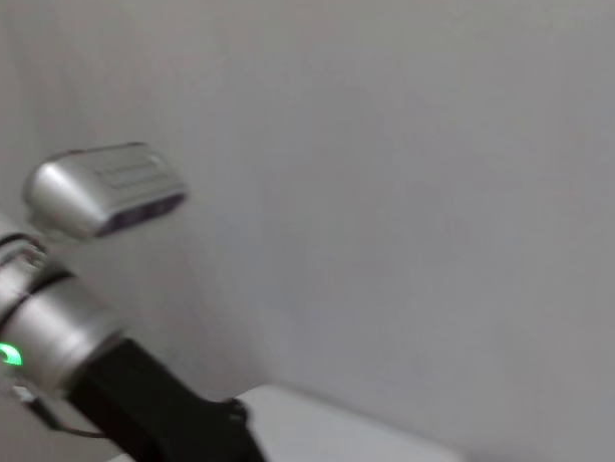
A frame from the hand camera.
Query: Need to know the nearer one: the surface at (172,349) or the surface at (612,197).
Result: the surface at (612,197)
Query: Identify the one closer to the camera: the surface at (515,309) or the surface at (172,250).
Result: the surface at (515,309)
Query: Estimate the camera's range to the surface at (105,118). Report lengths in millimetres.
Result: 909 mm
